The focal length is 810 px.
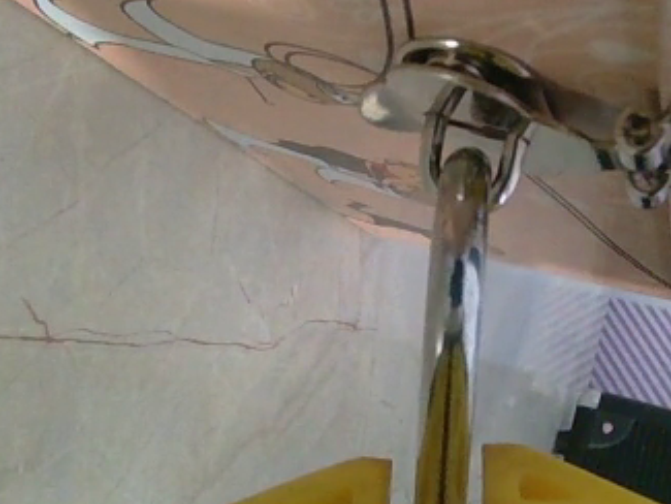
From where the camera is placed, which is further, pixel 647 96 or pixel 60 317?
pixel 60 317

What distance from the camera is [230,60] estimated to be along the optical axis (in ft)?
0.294

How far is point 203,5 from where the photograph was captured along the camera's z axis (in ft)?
0.249

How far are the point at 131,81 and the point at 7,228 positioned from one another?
0.082 ft

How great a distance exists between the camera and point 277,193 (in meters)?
0.149

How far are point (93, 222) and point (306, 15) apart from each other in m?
0.051

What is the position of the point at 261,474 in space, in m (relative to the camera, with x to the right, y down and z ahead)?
(-0.014, 0.044, 0.167)

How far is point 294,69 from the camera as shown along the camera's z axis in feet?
0.284

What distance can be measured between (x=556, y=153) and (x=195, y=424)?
0.084 metres

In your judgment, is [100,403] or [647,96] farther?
[100,403]

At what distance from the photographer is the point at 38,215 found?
101mm

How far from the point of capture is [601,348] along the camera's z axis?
0.696m

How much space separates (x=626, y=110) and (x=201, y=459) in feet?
0.335

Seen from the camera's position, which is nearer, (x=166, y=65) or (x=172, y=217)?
(x=166, y=65)

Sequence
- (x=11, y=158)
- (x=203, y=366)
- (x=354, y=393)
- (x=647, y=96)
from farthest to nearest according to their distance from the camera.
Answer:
(x=354, y=393), (x=203, y=366), (x=11, y=158), (x=647, y=96)

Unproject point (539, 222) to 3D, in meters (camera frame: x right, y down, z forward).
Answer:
(0.030, -0.004, 0.116)

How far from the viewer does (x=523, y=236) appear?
0.127 meters

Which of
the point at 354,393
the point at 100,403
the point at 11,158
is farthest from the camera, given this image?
the point at 354,393

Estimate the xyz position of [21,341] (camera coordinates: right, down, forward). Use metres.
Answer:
(-0.038, 0.011, 0.104)

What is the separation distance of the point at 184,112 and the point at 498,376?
0.812 feet

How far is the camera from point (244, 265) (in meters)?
0.145

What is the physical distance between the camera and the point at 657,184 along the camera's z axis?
0.080m

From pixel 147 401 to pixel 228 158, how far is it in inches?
1.56
